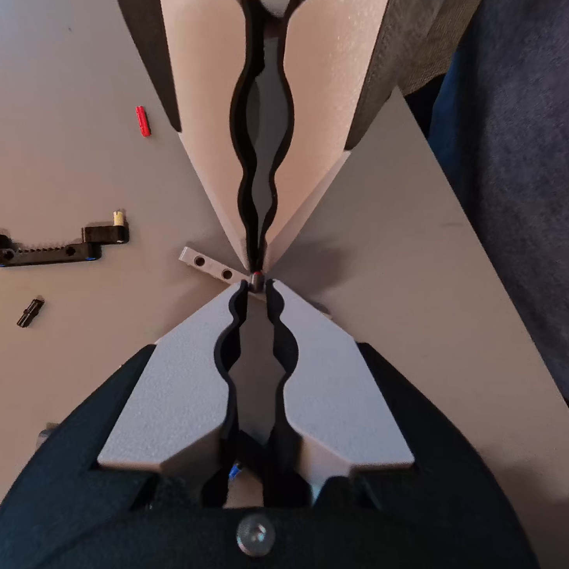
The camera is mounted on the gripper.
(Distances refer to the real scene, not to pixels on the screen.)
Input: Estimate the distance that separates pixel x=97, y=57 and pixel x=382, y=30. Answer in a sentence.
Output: The real-world distance between pixel x=97, y=57 and pixel x=382, y=30 is approximately 16.9 cm.
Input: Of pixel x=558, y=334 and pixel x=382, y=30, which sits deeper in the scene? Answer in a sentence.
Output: Given pixel x=558, y=334 and pixel x=382, y=30, the farther one from the lens is pixel x=558, y=334.
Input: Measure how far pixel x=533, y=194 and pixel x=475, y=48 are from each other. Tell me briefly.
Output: Pixel x=533, y=194 and pixel x=475, y=48 sit about 9.1 cm from each other.
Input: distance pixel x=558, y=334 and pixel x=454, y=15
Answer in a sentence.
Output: A straight line from pixel x=558, y=334 to pixel x=454, y=15 would be 130.1 cm long.
